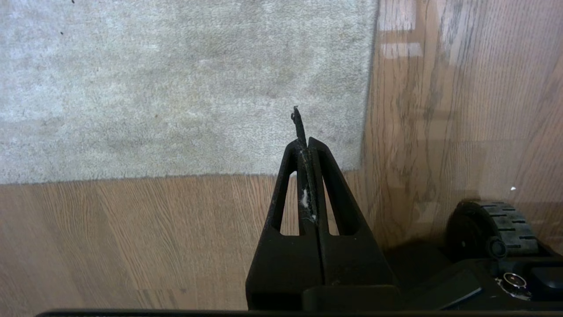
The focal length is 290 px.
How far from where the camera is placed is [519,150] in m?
0.485

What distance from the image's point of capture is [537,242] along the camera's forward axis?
41.4 cm

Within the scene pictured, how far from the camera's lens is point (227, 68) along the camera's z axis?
0.425m

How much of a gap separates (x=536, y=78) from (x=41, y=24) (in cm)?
74.3

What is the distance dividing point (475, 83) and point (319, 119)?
24.8 centimetres

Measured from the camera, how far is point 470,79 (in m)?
0.437

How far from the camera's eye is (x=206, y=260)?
59.3 cm

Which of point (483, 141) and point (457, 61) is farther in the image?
point (483, 141)

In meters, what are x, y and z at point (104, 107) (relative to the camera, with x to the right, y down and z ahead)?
(-0.285, -0.088, 0.456)

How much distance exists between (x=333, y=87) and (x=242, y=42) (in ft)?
0.485

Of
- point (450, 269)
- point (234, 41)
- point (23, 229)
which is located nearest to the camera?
point (450, 269)

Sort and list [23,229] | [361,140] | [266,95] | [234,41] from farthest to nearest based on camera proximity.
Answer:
[23,229]
[361,140]
[266,95]
[234,41]

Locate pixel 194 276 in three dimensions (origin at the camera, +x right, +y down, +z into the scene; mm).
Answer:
(-187, 245, 614)

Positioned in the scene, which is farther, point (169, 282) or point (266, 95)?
point (169, 282)

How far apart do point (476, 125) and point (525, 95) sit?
0.081 metres

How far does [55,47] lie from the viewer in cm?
42.1

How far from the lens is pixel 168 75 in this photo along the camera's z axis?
43.0 centimetres

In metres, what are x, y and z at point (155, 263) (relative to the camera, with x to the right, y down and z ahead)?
(-0.270, 0.216, 0.606)

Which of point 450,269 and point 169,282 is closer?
point 450,269

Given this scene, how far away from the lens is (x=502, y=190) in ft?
1.695

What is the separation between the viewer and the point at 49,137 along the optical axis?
1.599ft

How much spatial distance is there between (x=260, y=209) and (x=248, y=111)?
192mm

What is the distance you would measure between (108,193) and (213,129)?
9.96 inches
